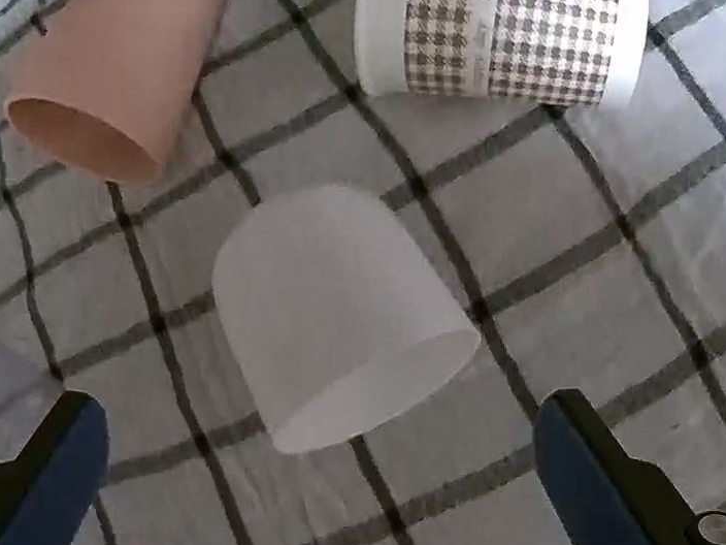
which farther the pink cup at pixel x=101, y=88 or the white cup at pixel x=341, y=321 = The pink cup
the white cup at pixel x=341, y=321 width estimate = 6.1 cm
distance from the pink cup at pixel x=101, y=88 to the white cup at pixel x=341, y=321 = 12.8 cm
